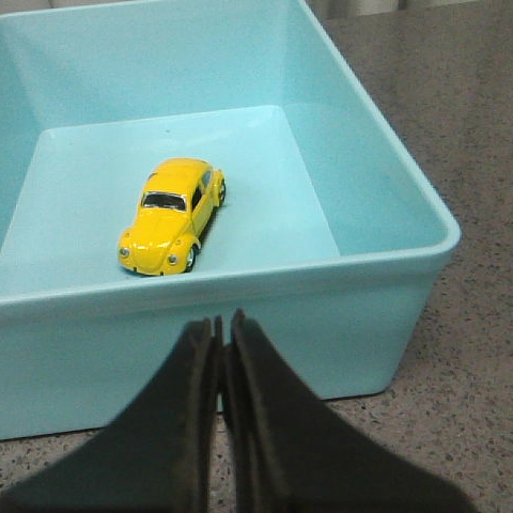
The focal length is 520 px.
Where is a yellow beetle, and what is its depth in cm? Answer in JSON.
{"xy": [184, 189], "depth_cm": 32.4}
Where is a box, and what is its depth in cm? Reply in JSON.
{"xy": [16, 328], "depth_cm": 19.0}
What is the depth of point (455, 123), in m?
0.438
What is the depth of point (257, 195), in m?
0.380
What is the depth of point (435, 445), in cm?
23.6
